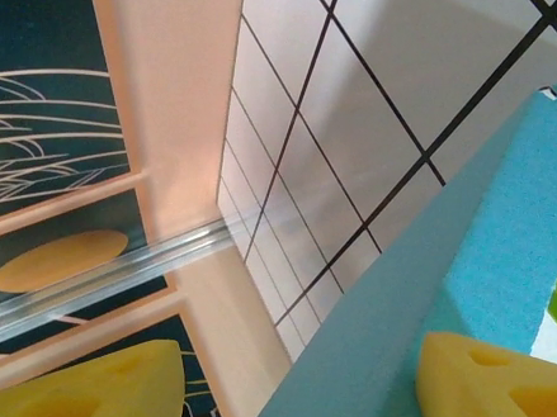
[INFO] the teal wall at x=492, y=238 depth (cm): 11.9
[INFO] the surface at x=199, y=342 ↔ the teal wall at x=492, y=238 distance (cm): 71.6
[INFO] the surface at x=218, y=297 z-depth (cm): 81.5
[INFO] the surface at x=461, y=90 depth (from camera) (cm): 21.0
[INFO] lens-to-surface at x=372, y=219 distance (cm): 33.0
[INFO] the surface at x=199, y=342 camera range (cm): 78.5
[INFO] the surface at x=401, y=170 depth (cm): 27.6
